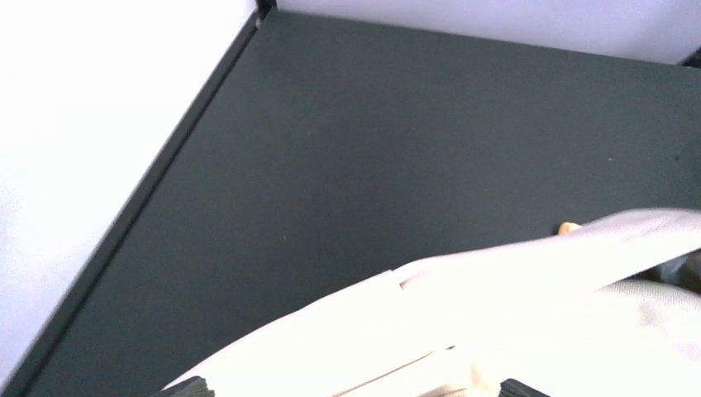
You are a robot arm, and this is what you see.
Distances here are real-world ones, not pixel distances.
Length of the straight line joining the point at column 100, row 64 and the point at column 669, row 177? I get 66.2 cm.
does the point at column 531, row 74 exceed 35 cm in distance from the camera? Yes.
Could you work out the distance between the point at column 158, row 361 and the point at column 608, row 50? Roughly 77.2 cm.
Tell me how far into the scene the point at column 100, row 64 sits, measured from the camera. Its depth is about 37.4 cm.
